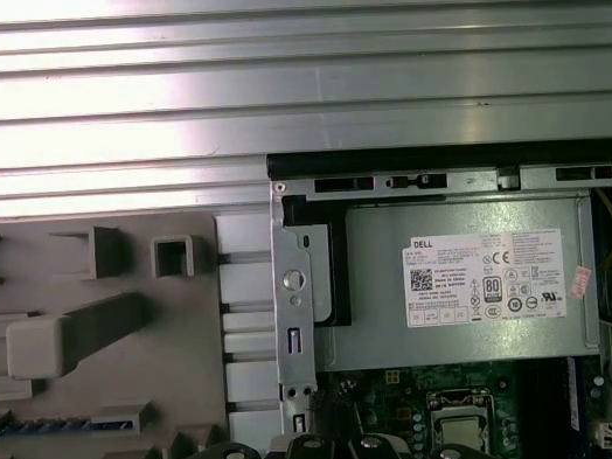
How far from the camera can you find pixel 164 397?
363 mm

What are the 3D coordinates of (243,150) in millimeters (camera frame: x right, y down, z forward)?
(-51, -65, 377)

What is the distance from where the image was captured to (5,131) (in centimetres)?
37.4

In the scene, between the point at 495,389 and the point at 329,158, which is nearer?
the point at 329,158

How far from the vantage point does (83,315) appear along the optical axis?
0.862 ft

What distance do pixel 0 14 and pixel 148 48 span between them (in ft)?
0.413

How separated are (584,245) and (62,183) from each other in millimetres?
368

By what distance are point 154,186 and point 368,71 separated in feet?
0.653

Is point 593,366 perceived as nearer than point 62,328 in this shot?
No

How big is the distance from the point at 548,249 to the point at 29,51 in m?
0.408

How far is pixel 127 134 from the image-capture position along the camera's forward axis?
37.5 cm

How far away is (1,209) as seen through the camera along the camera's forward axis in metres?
0.372

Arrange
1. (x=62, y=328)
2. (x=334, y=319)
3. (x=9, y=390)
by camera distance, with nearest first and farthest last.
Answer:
(x=334, y=319)
(x=62, y=328)
(x=9, y=390)

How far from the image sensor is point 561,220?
0.220m

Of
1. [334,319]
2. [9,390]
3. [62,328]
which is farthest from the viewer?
[9,390]

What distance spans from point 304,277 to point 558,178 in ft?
0.413

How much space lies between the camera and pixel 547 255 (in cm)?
22.0

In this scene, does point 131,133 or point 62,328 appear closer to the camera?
point 62,328

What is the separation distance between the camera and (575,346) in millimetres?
219

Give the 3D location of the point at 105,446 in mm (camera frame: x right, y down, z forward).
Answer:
(-157, 171, 359)

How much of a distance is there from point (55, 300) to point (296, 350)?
251 millimetres

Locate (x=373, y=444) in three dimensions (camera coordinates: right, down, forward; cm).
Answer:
(1.7, 5.3, 11.3)

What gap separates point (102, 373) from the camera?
0.362m
